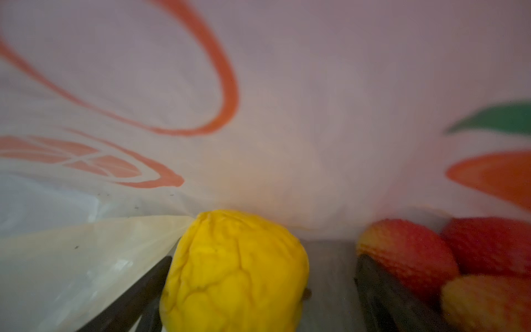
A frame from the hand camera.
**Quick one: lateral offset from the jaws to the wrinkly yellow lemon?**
Looks like 0.4 inches left.

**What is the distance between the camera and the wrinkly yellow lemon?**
Close to 2.7 inches.

